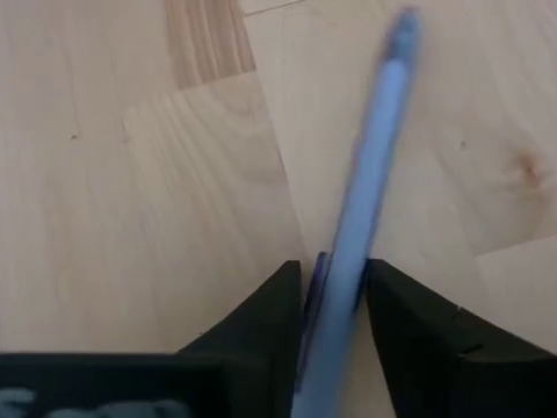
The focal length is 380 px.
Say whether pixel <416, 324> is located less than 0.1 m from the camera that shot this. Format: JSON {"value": true}
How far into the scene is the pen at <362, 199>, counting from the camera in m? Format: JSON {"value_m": 0.095}
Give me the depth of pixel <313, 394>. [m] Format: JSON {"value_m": 0.089}
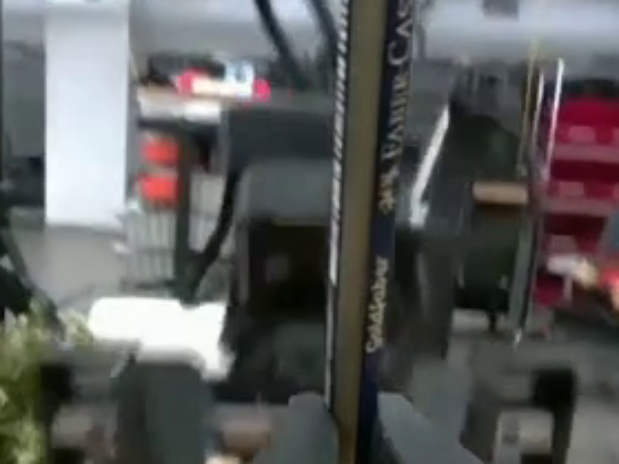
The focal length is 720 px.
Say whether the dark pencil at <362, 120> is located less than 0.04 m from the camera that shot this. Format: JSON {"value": false}
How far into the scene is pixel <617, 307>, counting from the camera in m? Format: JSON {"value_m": 2.292}
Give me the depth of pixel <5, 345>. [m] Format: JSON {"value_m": 0.441}
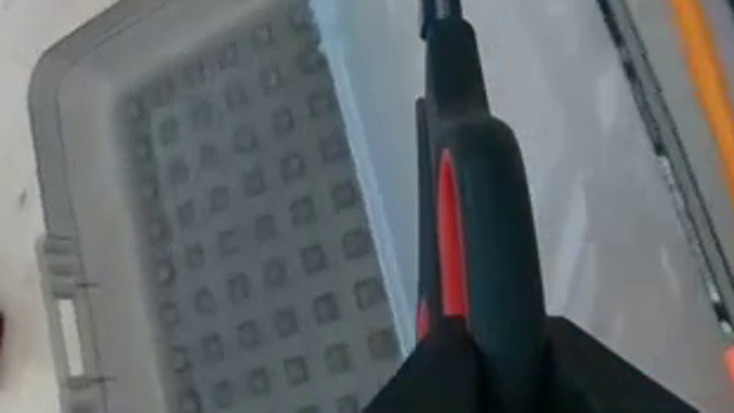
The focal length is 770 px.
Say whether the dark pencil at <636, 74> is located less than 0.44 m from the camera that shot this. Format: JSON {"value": true}
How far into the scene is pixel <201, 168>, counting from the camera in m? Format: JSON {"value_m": 0.286}
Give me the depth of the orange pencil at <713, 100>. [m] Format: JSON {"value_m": 0.188}
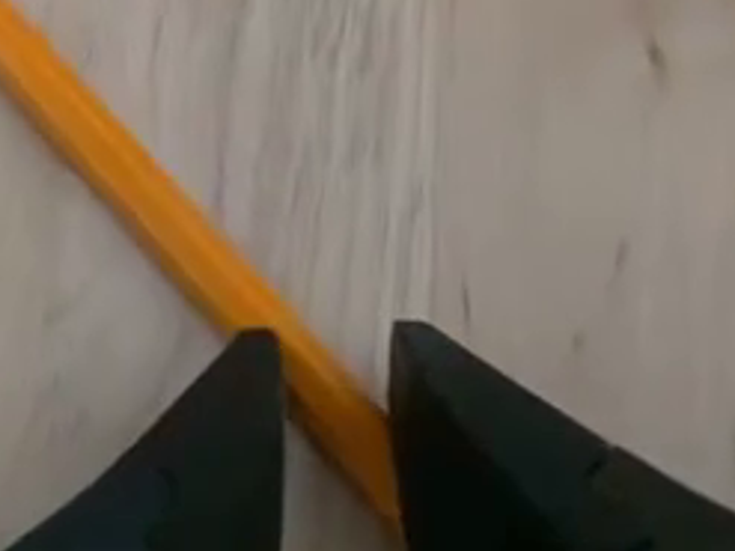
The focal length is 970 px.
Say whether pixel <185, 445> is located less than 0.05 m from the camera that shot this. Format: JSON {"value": false}
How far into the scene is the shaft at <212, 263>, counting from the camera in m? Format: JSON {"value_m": 0.105}
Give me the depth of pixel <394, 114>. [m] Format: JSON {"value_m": 0.116}
